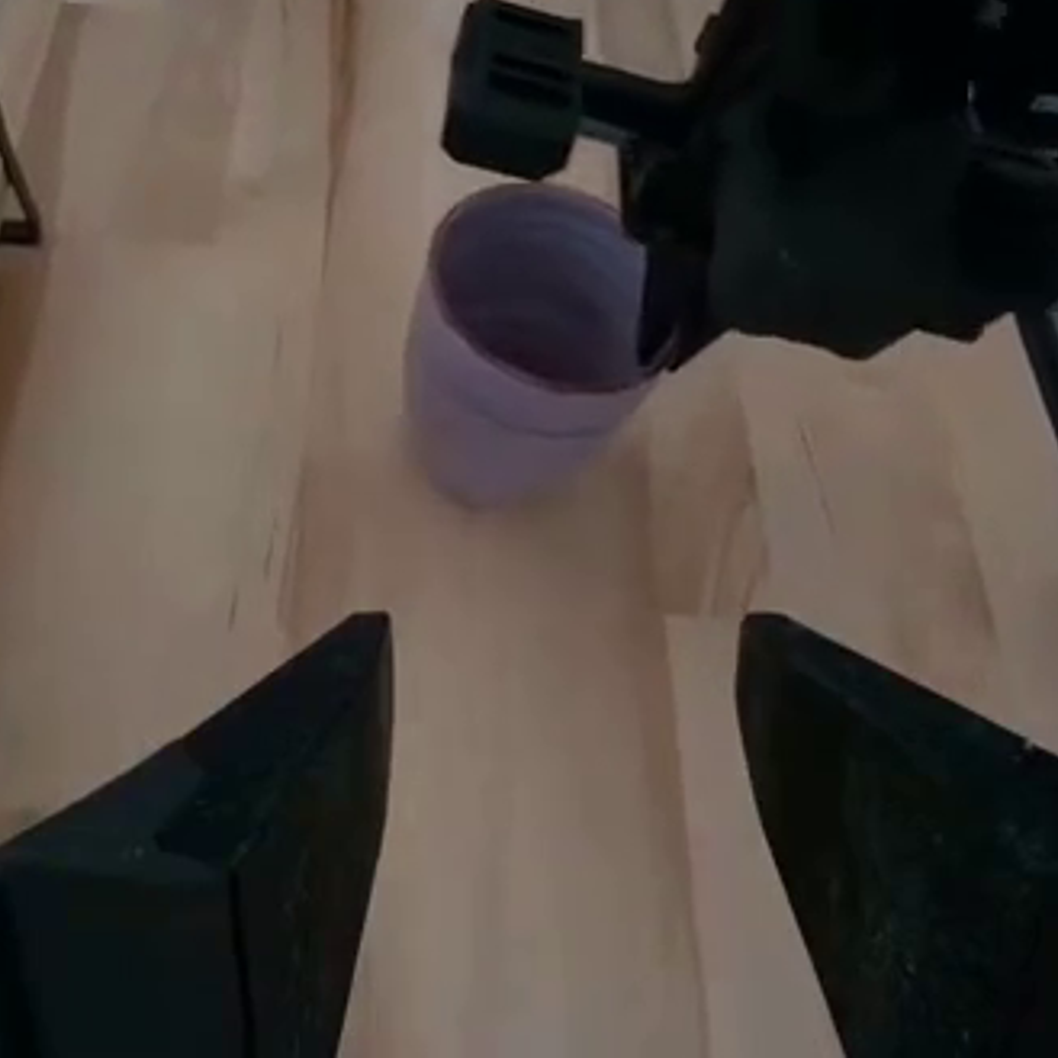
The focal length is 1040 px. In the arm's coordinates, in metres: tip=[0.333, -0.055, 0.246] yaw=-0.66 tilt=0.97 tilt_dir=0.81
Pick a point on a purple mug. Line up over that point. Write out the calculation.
Purple mug: pixel (529, 336)
Spot straight below the gripper: (401, 1026)
Offset right in the picture ≈ 0.031 m
Offset up in the picture ≈ 0.218 m
Picture right, in the arm's axes = (cos(yaw), sin(yaw)) = (cos(-0.66), sin(-0.66)) = (0.790, -0.613)
Picture up, in the arm's axes = (-sin(yaw), cos(yaw)) = (0.613, 0.790)
Move = offset right * picture right + offset up * picture up = 0.031 * (0.790, -0.613) + 0.218 * (0.613, 0.790) = (0.158, 0.153) m
Goal = tip + move = (0.333, -0.055) + (0.158, 0.153) = (0.491, 0.098) m
Distance to move = sqrt(0.158^2 + 0.153^2) = 0.220 m
Lined up to begin with (within 0.02 m)? 0.220 >= 0.02, so no
